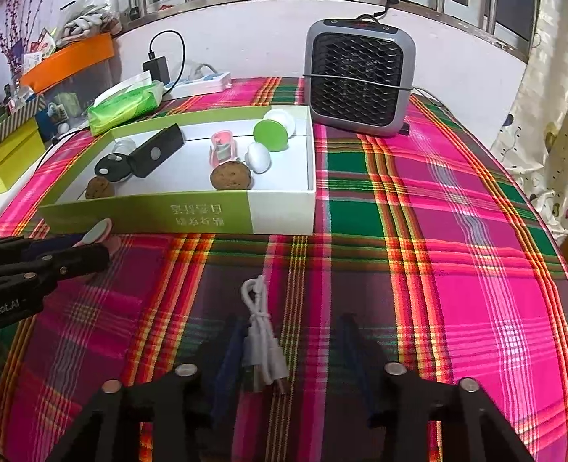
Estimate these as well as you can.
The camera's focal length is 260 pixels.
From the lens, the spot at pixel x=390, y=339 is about 12 centimeters away.
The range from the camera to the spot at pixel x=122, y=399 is 5 centimeters.
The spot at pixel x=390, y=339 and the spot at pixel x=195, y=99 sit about 46 centimeters from each other.
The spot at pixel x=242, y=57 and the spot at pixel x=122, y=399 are 63 centimeters apart.
